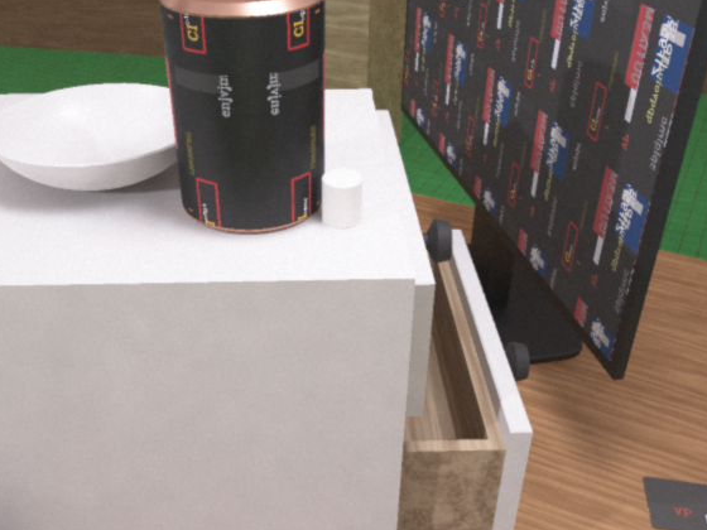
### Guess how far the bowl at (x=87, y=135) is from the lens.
The bowl at (x=87, y=135) is at a depth of 47.1 centimeters.

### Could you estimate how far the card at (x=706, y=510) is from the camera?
In this image, the depth of the card at (x=706, y=510) is roughly 62.8 centimeters.

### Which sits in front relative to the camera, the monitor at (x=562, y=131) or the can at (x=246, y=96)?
Of the monitor at (x=562, y=131) and the can at (x=246, y=96), the shallower in depth is the can.

